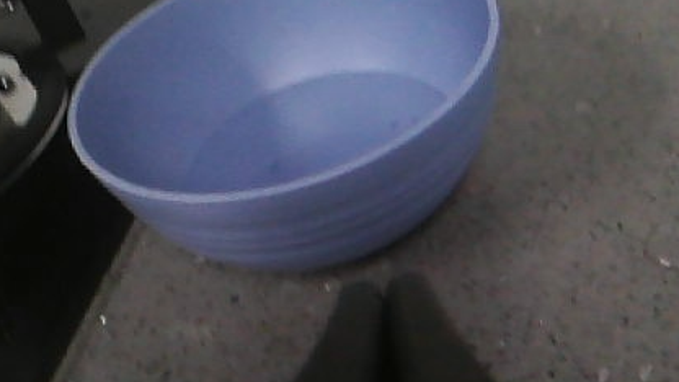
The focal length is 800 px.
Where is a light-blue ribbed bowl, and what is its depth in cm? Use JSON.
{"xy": [289, 111], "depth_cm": 33.5}
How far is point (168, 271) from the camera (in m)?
0.303
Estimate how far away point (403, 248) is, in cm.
28.5
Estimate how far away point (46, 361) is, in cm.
27.8
